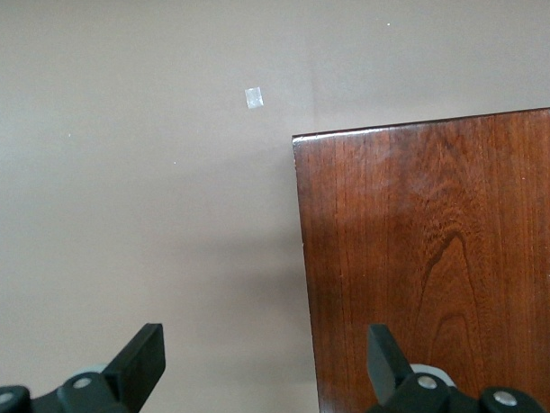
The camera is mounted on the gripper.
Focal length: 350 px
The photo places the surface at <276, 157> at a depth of 56.5 centimeters.
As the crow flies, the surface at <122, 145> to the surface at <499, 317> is 57.9 centimeters.
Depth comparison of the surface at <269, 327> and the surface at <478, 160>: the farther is the surface at <269, 327>.
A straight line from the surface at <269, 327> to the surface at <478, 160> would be 42.5 centimeters long.
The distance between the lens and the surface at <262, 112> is 55.6 centimeters.
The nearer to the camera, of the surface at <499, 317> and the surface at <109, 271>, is the surface at <499, 317>.
